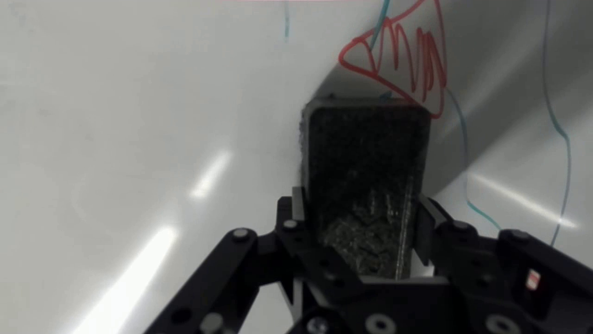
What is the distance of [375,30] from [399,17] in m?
0.012

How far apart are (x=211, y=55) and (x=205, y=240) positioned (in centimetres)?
10.0

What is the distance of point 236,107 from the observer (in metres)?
0.160

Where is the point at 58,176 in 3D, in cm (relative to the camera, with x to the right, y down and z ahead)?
(-12.3, 0.5, 16.8)

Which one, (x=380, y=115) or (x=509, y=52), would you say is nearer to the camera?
(x=380, y=115)

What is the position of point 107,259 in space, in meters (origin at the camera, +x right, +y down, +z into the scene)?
(-0.106, 0.053, 0.182)

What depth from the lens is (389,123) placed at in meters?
0.128

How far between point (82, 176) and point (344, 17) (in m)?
0.156

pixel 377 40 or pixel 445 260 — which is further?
pixel 377 40

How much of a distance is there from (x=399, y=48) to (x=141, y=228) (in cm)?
16.5

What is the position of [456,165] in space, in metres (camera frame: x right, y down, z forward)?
(0.088, -0.001, 0.169)

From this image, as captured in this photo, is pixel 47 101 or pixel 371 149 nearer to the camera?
pixel 371 149

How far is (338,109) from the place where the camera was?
12.7cm

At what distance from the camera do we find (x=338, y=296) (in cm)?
8.2

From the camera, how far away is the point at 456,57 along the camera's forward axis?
153 mm

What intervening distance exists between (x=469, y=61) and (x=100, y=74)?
0.179 meters

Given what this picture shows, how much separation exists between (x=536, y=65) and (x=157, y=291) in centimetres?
23.7

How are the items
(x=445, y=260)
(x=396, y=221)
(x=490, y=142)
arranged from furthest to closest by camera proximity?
(x=490, y=142)
(x=396, y=221)
(x=445, y=260)

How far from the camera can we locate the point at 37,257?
0.594 ft

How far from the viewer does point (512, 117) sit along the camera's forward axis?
161mm

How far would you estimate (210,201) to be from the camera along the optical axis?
0.569ft

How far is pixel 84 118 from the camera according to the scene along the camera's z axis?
0.524ft

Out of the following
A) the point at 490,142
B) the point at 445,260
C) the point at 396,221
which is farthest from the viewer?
the point at 490,142
